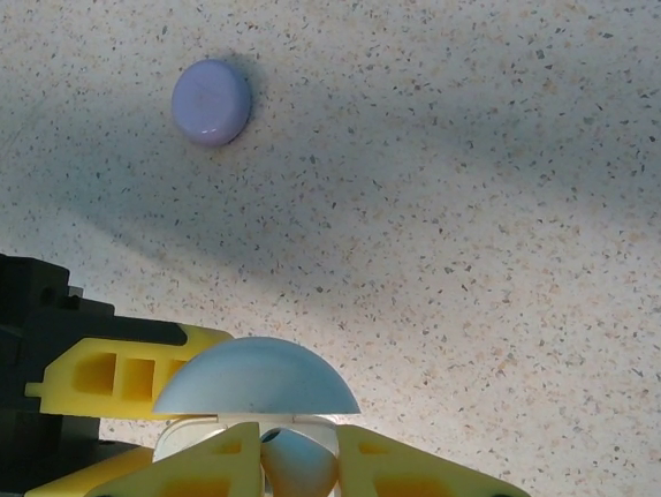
I'm wondering whether the closed pale purple disc-like case near (211, 102) is less wide than 1 inch. (yes/no)
Answer: No.
Say the depth of the speckled tabletop near (477, 231). (in inches) No need to be exact.
Answer: 9
The white earbud near (304, 461) from the closed pale purple disc-like case near (211, 102), distance in inches? No need to be exact.
Answer: 9
